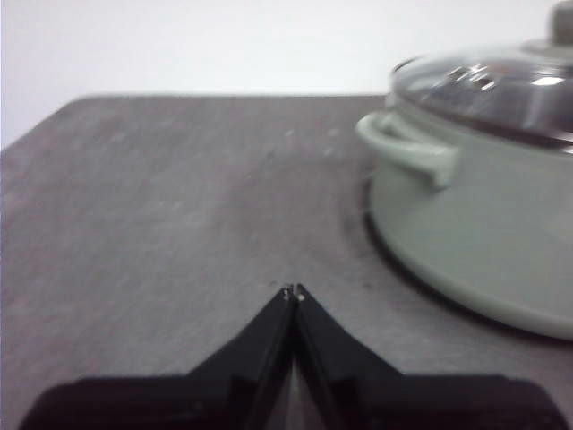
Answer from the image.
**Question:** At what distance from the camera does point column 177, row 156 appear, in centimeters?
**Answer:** Somewhere near 51.6 centimeters.

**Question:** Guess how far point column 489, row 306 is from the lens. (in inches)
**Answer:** I'd estimate 10.1 inches.

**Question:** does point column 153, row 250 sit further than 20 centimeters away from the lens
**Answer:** Yes.

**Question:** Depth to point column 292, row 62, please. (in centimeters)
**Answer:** Approximately 74.7 centimeters.

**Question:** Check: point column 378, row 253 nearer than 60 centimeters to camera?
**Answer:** Yes.

